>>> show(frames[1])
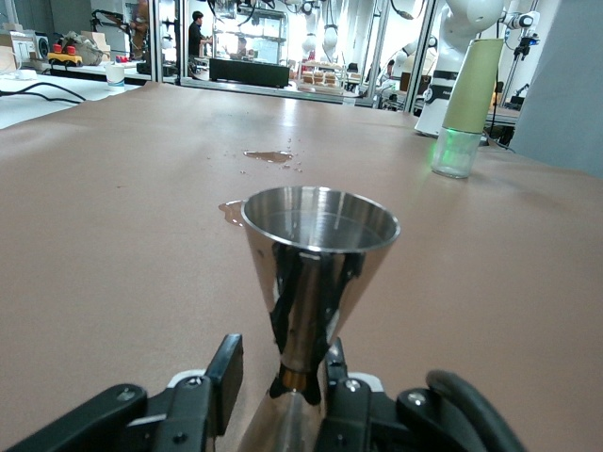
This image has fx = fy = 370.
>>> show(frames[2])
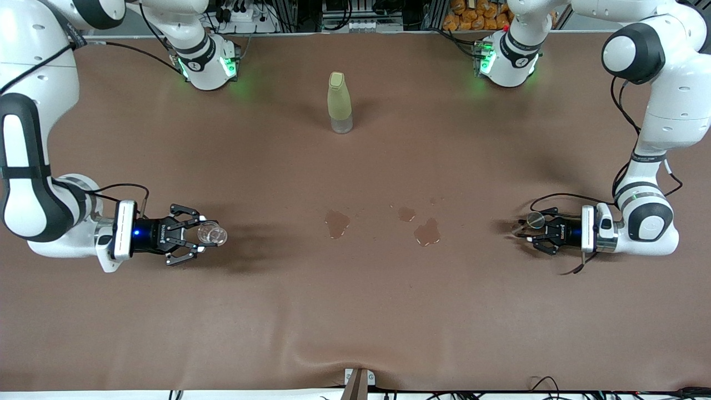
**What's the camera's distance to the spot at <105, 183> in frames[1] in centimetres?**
43.8 cm

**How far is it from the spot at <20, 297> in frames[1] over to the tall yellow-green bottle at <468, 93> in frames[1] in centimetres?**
67.0 cm

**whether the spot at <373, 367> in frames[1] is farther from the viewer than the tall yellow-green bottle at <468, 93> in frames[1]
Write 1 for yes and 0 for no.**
0

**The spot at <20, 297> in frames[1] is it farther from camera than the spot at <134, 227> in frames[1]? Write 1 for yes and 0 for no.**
0

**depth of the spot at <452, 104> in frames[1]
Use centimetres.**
65.4 cm

